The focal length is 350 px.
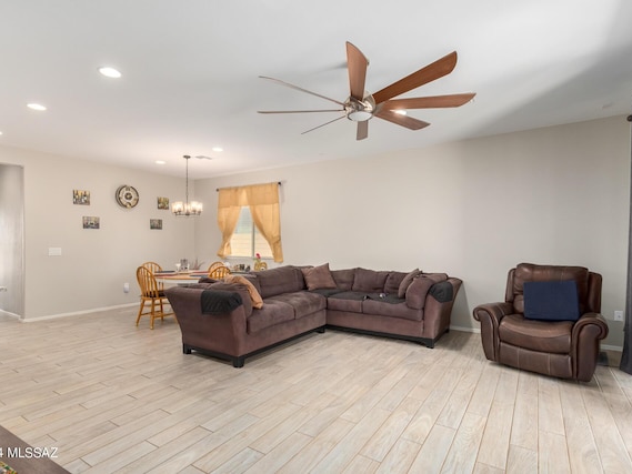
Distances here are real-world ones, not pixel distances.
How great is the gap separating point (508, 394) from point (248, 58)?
345 cm

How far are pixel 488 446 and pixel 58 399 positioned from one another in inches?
128

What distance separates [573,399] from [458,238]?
98.8 inches

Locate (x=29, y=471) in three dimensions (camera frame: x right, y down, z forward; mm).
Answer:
(-762, 624, 926)

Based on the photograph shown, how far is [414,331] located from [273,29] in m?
3.50

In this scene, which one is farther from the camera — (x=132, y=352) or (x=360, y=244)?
(x=360, y=244)

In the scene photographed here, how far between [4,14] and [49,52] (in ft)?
1.44

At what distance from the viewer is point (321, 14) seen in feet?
7.15

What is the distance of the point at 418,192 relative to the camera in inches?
207

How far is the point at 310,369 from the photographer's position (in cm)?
346

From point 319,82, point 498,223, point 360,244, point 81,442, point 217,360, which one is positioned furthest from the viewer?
point 360,244

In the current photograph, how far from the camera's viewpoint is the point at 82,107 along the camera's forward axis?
12.0ft

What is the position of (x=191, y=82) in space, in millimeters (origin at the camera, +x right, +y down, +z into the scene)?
(-1110, -1378, 3093)

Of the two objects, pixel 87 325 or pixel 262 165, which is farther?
pixel 262 165

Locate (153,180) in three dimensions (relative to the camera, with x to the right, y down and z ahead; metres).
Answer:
(-3.39, -1.18, 7.25)

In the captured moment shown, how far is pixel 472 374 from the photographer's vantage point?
329cm

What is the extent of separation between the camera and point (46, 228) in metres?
5.65

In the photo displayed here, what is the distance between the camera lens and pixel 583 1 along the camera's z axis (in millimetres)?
2046

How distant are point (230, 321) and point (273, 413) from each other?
1147mm

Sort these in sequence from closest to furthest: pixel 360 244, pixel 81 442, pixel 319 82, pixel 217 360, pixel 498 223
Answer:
pixel 81 442
pixel 319 82
pixel 217 360
pixel 498 223
pixel 360 244

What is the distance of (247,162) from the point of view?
6.30 meters

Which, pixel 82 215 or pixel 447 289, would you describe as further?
pixel 82 215

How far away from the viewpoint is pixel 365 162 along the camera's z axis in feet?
18.9
